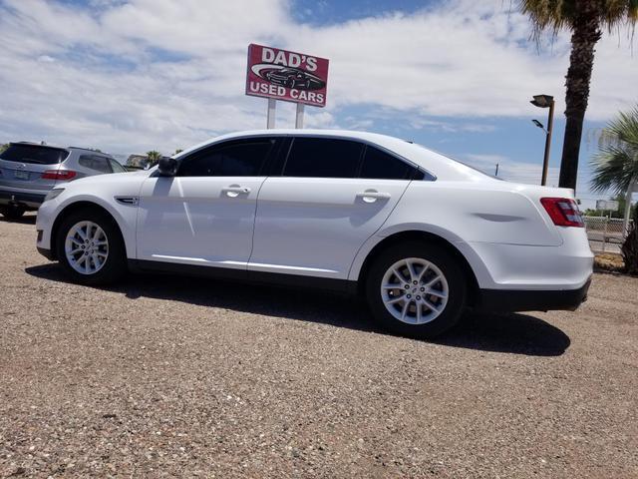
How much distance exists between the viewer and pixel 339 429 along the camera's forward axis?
108 inches

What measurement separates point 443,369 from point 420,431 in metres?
0.99

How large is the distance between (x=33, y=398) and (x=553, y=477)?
8.25 ft

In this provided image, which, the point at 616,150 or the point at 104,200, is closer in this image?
the point at 104,200

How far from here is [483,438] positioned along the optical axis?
2770 millimetres

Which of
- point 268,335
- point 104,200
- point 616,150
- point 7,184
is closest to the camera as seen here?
point 268,335

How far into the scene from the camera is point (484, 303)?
427 cm

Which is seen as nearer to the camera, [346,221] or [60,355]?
[60,355]

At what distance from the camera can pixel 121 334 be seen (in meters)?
3.96

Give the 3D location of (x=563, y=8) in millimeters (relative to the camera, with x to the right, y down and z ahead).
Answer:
(5252, -4953, 11992)

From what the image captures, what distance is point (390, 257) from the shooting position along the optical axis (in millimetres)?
4484

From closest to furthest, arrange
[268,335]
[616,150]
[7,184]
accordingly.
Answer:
[268,335] → [7,184] → [616,150]

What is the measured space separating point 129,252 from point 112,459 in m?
3.29

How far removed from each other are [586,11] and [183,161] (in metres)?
9.56

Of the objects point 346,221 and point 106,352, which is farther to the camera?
point 346,221

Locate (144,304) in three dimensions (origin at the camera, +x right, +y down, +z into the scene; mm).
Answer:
(-1534, 572, 4898)

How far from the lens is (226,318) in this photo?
4613mm

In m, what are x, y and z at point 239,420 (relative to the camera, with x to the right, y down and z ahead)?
(-0.39, 0.89, 2.76)

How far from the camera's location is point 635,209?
33.6 feet

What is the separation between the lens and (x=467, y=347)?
170 inches

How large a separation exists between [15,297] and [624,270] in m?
9.78

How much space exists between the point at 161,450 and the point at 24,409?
80 centimetres

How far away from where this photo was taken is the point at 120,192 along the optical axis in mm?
5453
